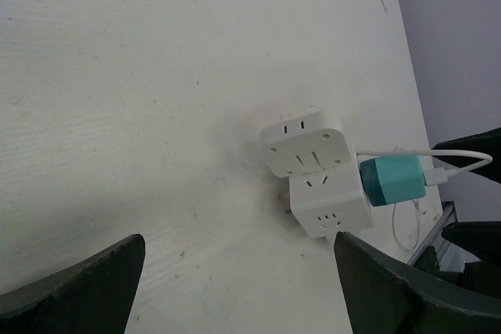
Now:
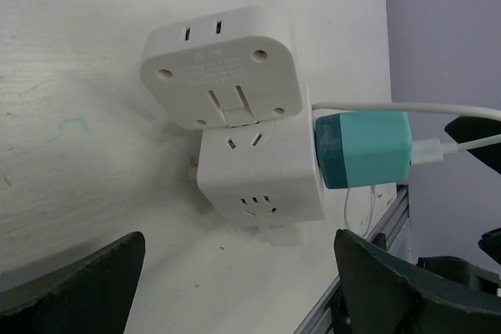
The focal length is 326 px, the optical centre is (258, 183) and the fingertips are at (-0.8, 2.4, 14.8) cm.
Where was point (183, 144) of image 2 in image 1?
[274, 186]
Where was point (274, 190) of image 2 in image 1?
[338, 209]
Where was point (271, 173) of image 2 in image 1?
[336, 199]
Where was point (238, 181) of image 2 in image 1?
[316, 206]
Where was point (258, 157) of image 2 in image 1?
[326, 190]
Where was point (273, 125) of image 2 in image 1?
[334, 170]
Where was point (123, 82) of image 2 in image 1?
[240, 153]
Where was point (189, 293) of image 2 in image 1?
[284, 286]
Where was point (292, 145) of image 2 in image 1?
[347, 181]
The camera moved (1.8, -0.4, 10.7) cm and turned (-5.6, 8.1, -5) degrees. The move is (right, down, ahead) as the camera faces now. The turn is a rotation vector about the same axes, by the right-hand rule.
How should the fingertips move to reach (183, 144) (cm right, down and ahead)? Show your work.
Same point in image 1: (274, 186)
Lens distortion: small
With the camera's turn undone = (274, 186) rotated by (5.6, -8.1, 5) degrees = (229, 153)
Shift in x = 229 - 183 = 46 px
Pixels from centre = 229 - 258 = -29 px
Depth = (focal length * move right - pixels from centre * move ahead) / shift = (326 * 1.8 - (-29) * 10.7) / 46 = (586.8 - (-310.3)) / 46 = 897.1 / 46 = 19.5 cm
Right of the camera = (x - centre x) * depth / focal length = (183 - 258) * 19.5 / 326 = -4.5 cm
Down from the camera = (y - centre y) * depth / focal length = (144 - 183) * 19.5 / 326 = -2.3 cm
From the fingertips = (right, down, depth) - fingertips = (-4.5, -2.3, 19.5) - (-0.8, 2.4, 14.8) = (-3.7, -4.7, 4.7) cm
Between the fingers? no
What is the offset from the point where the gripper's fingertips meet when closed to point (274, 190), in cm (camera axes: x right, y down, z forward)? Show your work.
Same point in image 1: (338, 209)
Lens distortion: small
With the camera's turn undone = (338, 209) rotated by (5.6, -8.1, 5) degrees = (289, 182)
Shift in x = 289 - 274 = 15 px
Pixels from centre = 289 - 258 = 31 px
Depth = (focal length * move right - pixels from centre * move ahead) / shift = (326 * 1.8 - 31 * 10.7) / 15 = (586.8 - 331.7) / 15 = 255.1 / 15 = 17.0 cm
Right of the camera = (x - centre x) * depth / focal length = (274 - 258) * 17.0 / 326 = 0.8 cm
Down from the camera = (y - centre y) * depth / focal length = (190 - 183) * 17.0 / 326 = 0.4 cm
From the fingertips = (right, down, depth) - fingertips = (0.8, 0.4, 17.0) - (-0.8, 2.4, 14.8) = (1.6, -2.0, 2.2) cm
Between the fingers? no
